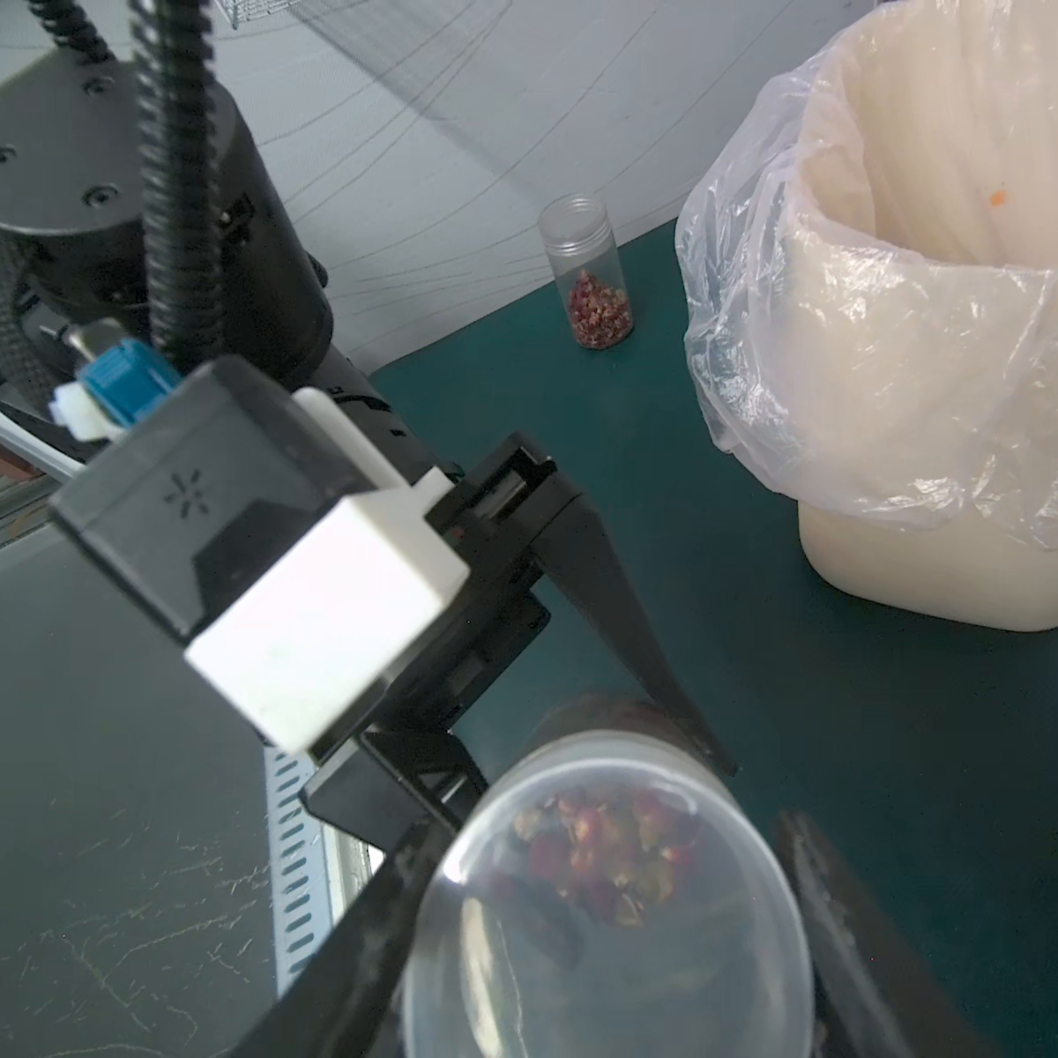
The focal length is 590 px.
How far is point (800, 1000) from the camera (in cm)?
7.6
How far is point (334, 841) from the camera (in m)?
0.408
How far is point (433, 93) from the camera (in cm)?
55.2
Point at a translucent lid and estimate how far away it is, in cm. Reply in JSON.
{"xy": [599, 979], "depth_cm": 7.9}
